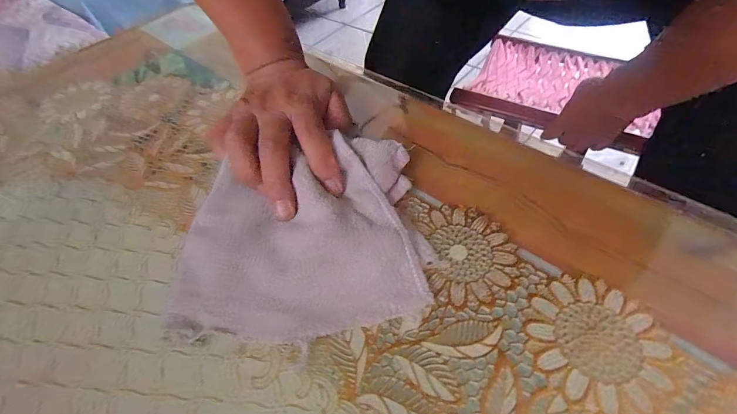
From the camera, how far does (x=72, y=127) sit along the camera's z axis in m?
0.345

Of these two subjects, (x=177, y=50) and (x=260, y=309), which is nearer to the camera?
(x=260, y=309)

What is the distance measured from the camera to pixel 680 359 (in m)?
0.181

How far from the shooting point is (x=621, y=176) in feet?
1.609

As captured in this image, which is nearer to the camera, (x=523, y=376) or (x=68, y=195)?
(x=523, y=376)

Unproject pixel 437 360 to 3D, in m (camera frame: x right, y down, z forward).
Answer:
(0.038, 0.085, 0.190)

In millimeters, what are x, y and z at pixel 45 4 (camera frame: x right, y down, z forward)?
(-786, -493, 835)

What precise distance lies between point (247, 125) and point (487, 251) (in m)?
0.197

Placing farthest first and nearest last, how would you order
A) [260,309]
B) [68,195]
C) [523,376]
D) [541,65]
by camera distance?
1. [541,65]
2. [68,195]
3. [260,309]
4. [523,376]

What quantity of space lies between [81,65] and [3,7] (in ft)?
2.226

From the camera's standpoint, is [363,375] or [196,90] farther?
[196,90]

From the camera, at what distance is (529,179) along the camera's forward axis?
0.371m

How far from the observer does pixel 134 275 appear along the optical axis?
0.237 metres

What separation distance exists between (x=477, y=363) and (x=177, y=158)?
0.958ft

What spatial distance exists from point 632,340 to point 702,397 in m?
0.035

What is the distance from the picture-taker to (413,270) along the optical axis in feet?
0.706

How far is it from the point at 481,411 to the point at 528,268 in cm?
9.1

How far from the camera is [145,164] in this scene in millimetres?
306

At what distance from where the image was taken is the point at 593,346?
190 millimetres

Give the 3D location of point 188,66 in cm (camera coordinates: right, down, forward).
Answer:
(-21.8, -17.0, 41.6)

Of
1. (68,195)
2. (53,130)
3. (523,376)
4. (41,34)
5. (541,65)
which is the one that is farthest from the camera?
(41,34)

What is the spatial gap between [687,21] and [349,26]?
1.386 meters

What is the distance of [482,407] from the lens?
0.175 meters
